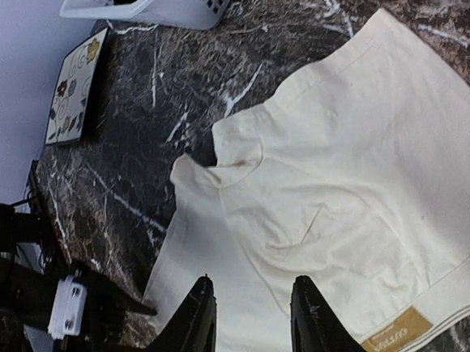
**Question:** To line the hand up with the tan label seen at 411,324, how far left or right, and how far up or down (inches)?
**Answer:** Right 4.2 inches, down 3.0 inches.

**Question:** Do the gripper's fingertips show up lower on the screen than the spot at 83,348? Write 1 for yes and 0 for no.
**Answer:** 0.

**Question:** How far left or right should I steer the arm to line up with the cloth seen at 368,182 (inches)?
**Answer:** Right 3.1 inches.

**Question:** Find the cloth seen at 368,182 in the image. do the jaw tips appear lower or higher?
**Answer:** Lower.

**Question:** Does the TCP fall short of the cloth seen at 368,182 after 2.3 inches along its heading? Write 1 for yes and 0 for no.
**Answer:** 1

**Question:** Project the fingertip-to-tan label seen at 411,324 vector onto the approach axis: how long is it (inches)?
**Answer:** Approx. 0.8 inches.

